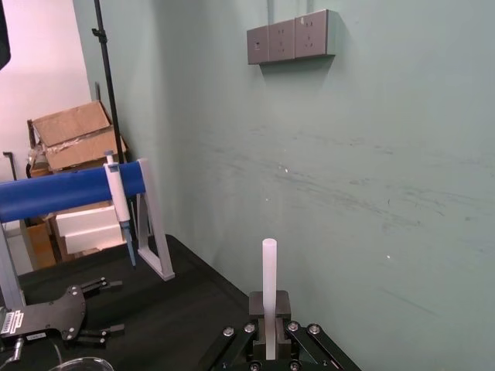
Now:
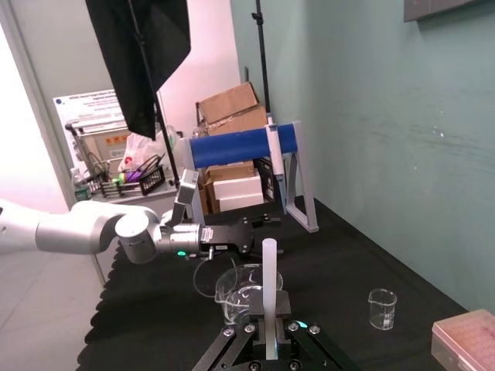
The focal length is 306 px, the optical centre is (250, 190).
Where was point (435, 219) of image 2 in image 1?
[286, 247]
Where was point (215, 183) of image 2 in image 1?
[58, 217]
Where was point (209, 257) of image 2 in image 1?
[14, 357]
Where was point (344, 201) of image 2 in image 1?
[206, 230]
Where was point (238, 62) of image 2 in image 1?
[87, 76]
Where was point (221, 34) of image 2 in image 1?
[64, 42]
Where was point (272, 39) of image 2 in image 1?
[124, 57]
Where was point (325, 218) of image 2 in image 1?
[182, 260]
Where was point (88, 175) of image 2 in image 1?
out of view
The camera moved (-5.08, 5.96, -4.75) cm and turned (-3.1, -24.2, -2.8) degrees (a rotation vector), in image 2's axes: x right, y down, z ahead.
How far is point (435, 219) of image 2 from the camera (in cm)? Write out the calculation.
Same point in image 1: (286, 247)
Lens distortion: small
Corrected for the turn = (286, 247) rotated by (3.1, 24.2, 2.8) degrees = (429, 243)
Shift in y = 243 - 219 = 24 px
Pixels from centre = 243 - 190 = 53 px
Depth = (focal length · move down - pixels from centre · move ahead) / shift = (306 · 5.96 - 53 · (-4.75)) / 24 = (1823.76 - (-251.75)) / 24 = 2075.51 / 24 = 86.5 cm
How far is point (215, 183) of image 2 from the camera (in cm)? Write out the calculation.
Same point in image 1: (58, 217)
Lens distortion: small
Corrected for the turn = (58, 217) rotated by (3.1, 24.2, 2.8) degrees = (207, 192)
Shift in y = 192 - 183 = 9 px, too small to triangulate
Estimated depth ≈ 192.8 cm
